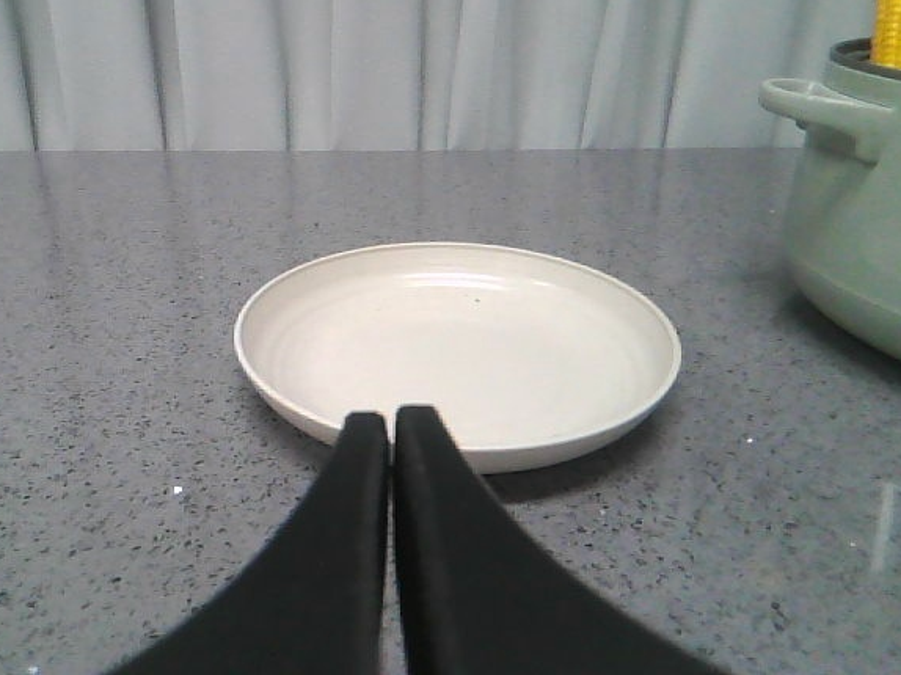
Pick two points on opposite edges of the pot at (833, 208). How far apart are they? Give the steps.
Physical span ≈ 13.1 cm
Edges: (833, 49), (833, 317)
Apparent span = 317 - 49 = 268 px
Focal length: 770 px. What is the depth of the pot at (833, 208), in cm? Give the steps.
Distance = focal length × physical span / apparent span = 770 × 13.1 / 268 = 37.6 cm
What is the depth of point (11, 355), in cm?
38.5
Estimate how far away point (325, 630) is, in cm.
6.4
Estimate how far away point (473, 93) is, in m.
0.738
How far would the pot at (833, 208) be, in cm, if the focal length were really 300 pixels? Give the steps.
Distance = focal length × physical span / apparent span = 300 × 13.1 / 268 = 14.7 cm
